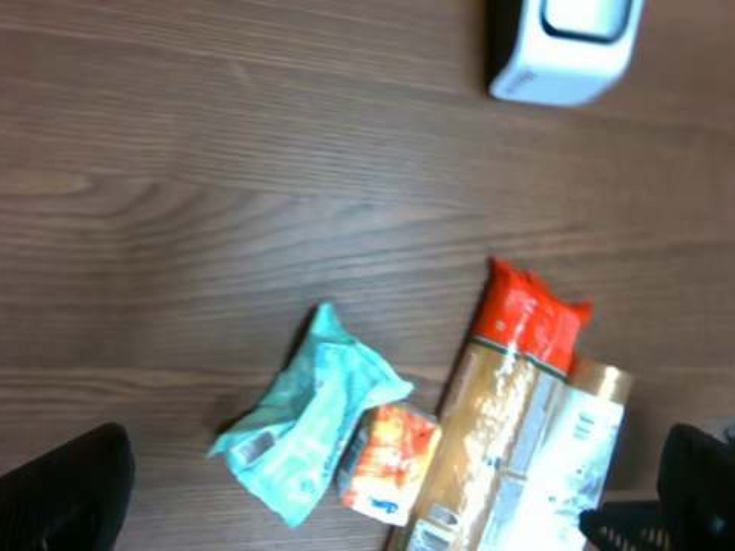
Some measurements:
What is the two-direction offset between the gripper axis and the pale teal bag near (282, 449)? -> Left 6.8cm, then down 16.9cm.
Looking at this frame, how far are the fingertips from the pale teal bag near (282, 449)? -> 24.8cm.
